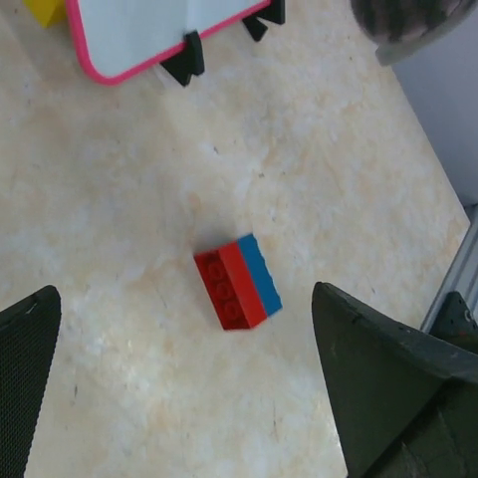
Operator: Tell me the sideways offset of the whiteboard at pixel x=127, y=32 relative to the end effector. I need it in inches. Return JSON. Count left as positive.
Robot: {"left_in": 1.4}
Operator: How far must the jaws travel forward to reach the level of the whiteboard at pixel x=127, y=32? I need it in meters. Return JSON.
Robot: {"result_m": 0.187}
